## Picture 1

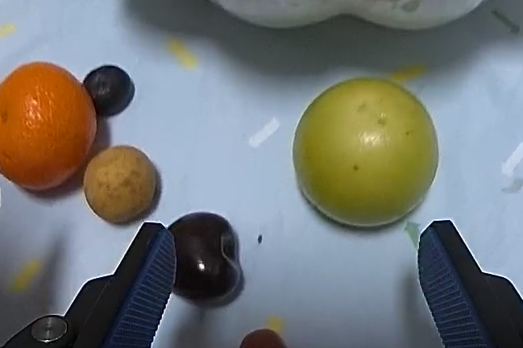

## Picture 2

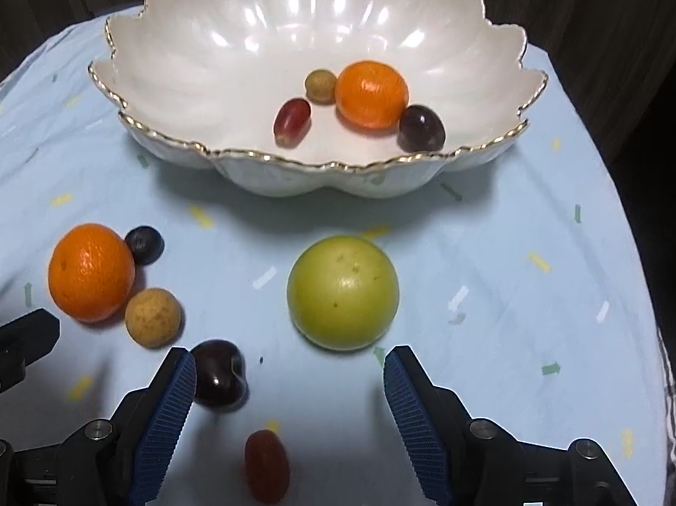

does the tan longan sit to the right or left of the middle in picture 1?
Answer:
left
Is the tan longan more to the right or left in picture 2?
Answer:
left
